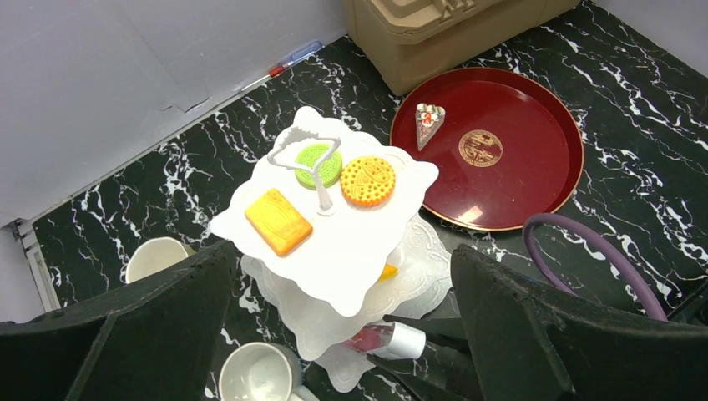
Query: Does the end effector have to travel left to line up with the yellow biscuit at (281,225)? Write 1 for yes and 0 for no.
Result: 1
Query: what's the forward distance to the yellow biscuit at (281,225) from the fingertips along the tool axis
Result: 98 mm
